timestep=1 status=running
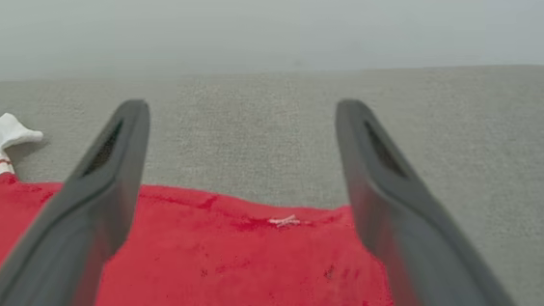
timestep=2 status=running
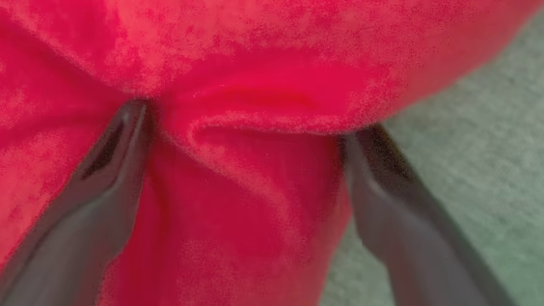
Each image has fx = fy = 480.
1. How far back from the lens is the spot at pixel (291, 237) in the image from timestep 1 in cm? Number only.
29.2
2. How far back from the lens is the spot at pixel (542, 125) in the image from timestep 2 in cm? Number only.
8.8
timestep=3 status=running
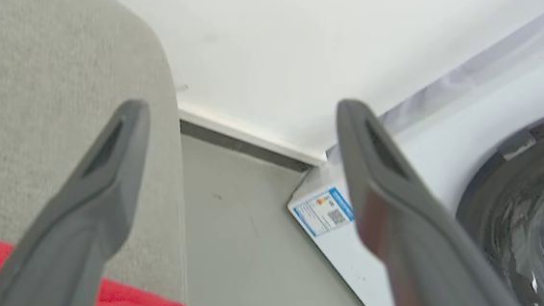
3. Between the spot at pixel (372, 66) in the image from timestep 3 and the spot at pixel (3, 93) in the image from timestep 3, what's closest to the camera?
spot at pixel (3, 93) in the image from timestep 3
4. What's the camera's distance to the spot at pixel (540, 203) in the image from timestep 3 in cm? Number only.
68.2
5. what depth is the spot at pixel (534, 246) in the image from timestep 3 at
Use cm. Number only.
72.0
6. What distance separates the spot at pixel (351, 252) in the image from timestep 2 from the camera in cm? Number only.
10.7
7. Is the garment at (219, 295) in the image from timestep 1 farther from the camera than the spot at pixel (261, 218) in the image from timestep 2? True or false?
true
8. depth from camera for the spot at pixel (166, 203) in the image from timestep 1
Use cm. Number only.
32.1
